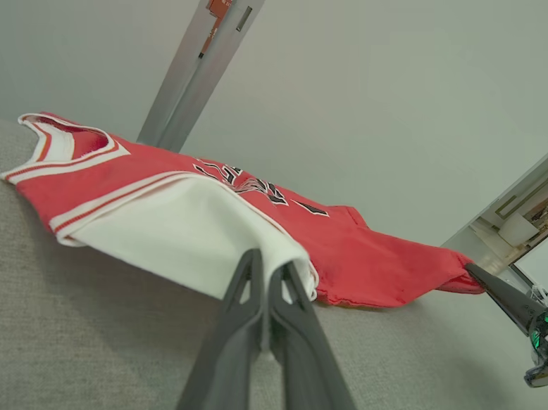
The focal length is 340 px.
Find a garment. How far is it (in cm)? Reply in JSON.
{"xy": [171, 209], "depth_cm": 14.3}
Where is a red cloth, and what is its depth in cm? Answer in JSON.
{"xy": [381, 269], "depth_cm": 33.4}
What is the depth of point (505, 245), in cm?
371.9
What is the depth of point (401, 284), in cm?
33.6
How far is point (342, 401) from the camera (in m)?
0.062
